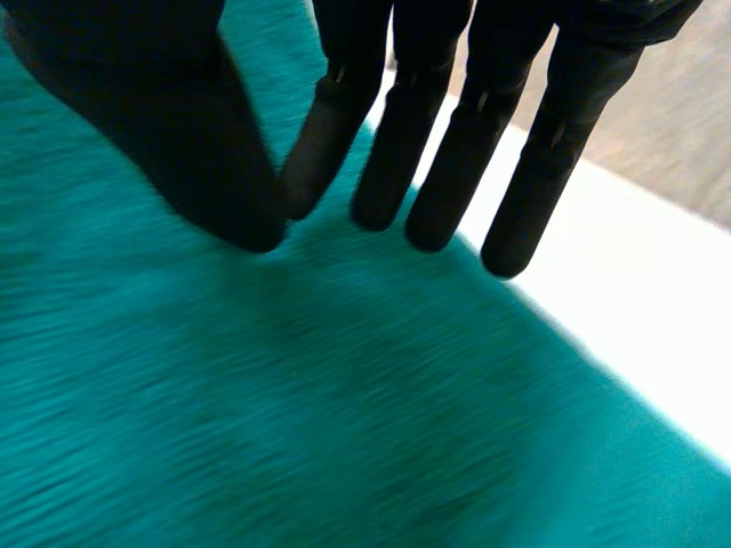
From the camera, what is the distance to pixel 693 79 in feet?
1.477

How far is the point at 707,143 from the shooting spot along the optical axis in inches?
17.58

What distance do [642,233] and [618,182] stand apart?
183mm

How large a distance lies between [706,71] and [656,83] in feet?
0.145

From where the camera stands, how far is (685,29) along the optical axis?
1.485 ft

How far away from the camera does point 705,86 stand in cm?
44.4

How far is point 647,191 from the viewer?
1.623 ft

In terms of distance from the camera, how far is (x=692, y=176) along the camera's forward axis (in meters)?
0.459

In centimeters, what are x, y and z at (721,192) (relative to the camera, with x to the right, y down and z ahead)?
(35.6, -7.7, 44.1)

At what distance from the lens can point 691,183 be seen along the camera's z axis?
46.0 centimetres

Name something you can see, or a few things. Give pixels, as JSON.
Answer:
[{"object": "towel", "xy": [286, 400]}]

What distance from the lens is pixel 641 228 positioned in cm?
37.4

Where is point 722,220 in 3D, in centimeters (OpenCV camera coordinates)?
(35.9, -4.9, 44.3)
